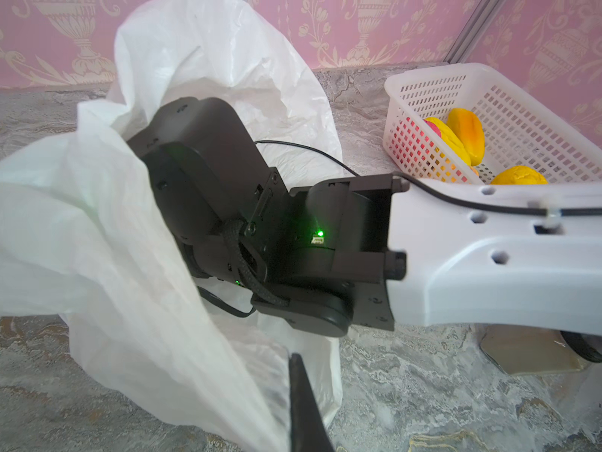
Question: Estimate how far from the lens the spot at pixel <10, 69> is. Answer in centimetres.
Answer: 38.5 centimetres

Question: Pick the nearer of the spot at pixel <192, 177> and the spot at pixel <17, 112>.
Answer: The spot at pixel <192, 177>

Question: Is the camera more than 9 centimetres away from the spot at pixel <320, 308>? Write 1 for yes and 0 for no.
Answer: 1

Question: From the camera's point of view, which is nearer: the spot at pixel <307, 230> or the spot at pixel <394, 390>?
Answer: The spot at pixel <307, 230>

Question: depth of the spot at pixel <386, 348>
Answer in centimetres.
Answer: 30.2 centimetres

